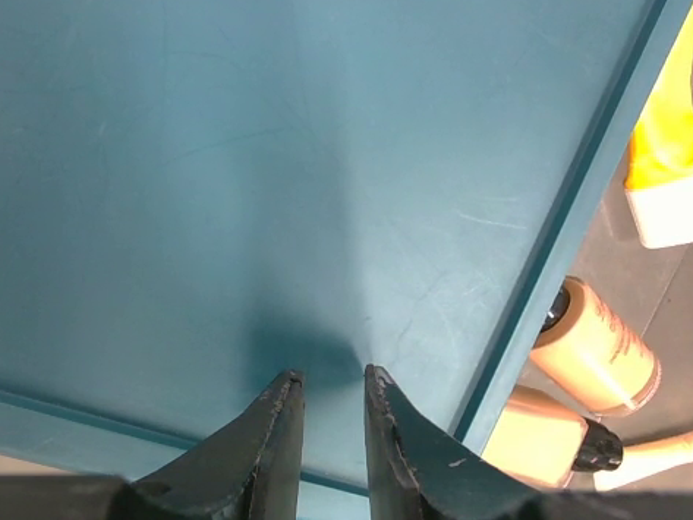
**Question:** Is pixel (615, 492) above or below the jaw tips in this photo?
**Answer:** below

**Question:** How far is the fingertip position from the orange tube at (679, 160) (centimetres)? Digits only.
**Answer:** 16.3

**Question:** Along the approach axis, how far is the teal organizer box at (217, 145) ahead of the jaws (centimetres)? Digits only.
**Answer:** 3.4

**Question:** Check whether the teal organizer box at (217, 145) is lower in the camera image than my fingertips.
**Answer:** no

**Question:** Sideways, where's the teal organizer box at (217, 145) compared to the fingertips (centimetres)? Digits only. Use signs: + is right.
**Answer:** -2.7

